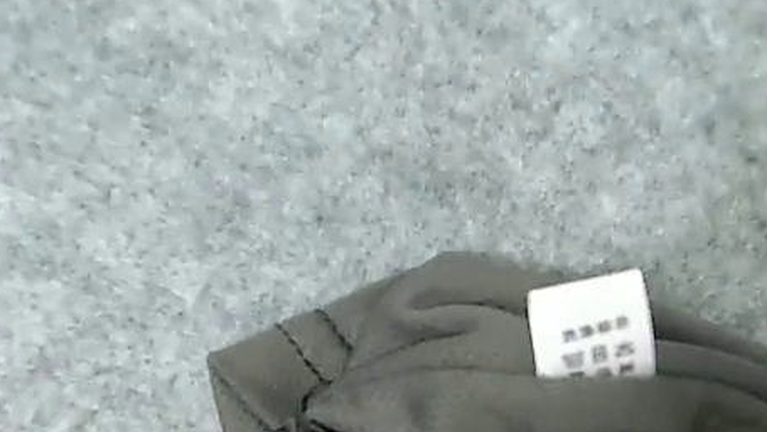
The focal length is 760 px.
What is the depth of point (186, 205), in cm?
12.9
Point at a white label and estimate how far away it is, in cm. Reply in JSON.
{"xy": [594, 326], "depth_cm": 11.7}
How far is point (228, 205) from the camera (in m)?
0.128
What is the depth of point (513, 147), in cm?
12.7
